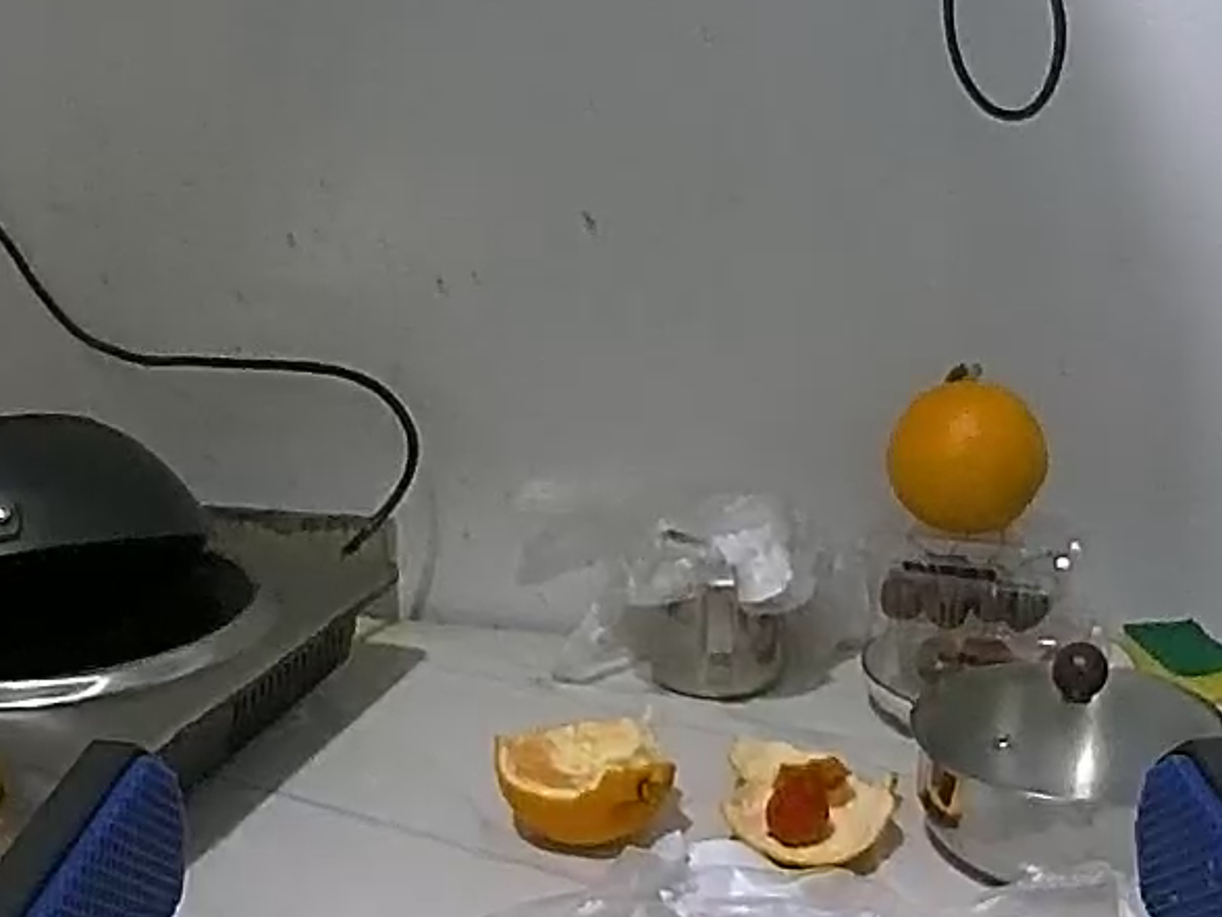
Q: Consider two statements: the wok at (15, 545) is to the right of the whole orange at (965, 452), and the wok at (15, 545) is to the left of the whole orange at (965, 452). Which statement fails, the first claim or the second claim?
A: the first claim
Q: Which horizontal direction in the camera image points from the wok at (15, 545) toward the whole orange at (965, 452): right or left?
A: right
